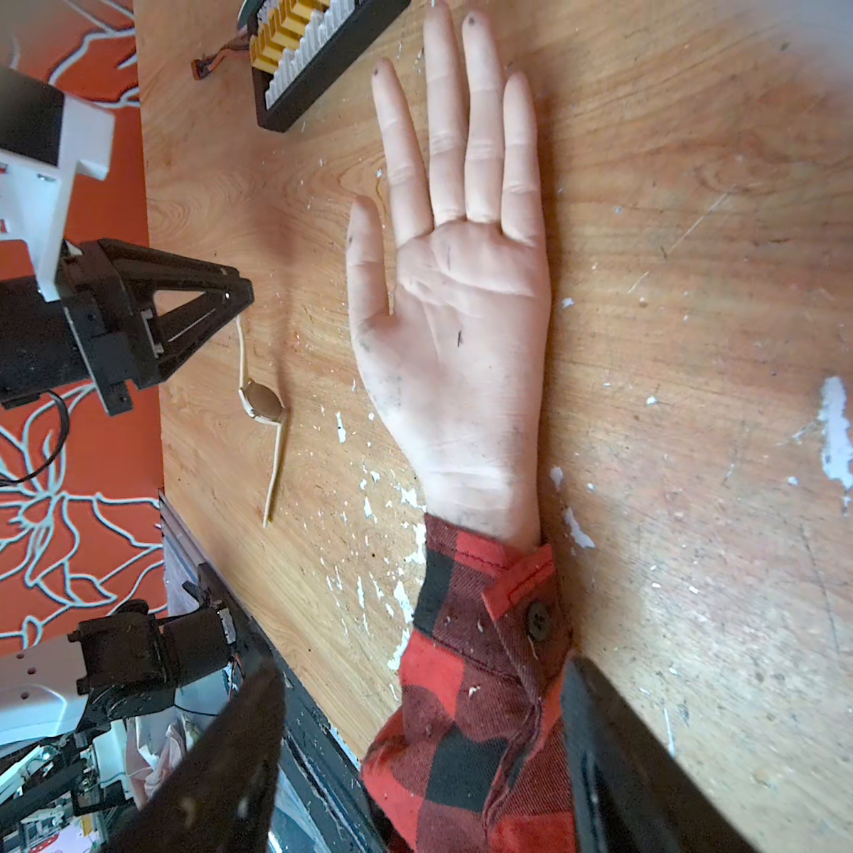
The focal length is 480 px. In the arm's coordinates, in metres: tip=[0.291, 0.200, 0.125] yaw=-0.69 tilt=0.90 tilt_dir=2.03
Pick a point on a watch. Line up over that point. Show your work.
Watch: at (259, 402)
Going straight down, the gripper lands at: (668, 541)
Error right in the picture ≈ -0.316 m
Error up in the picture ≈ 0.020 m
Picture right, in the arm's axes = (cos(yaw), sin(yaw)) = (cos(-0.69), sin(-0.69)) = (0.771, -0.637)
Picture up, in the arm's axes = (-sin(yaw), cos(yaw)) = (0.637, 0.771)
Move = error right × picture right + error up × picture up = -0.316 × (0.771, -0.637) + 0.020 × (0.637, 0.771) = (-0.231, 0.217) m
New position = tip + move = (0.291, 0.200) + (-0.231, 0.217) = (0.060, 0.417) m
Length of the move = √((-0.231)² + 0.217²) = 0.317 m
Lined up already (within 0.02 m)? 0.317 ≥ 0.02, so no
